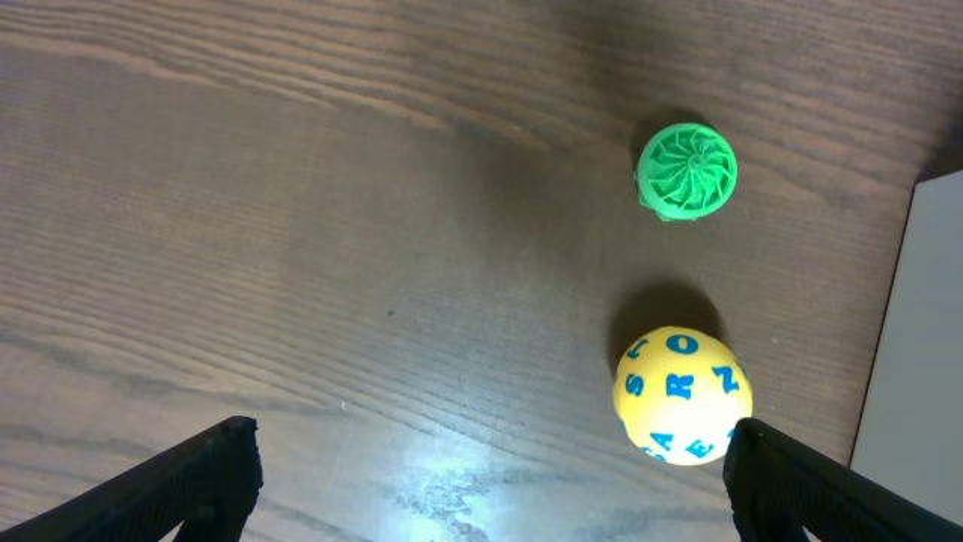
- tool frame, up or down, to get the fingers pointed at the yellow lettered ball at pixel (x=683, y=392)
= down
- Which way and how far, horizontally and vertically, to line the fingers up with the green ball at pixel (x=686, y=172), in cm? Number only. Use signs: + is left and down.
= -10.6, -0.7
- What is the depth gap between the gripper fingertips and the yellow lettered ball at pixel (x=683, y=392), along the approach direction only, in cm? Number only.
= 10.1
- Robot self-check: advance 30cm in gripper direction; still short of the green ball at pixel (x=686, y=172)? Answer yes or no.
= No.
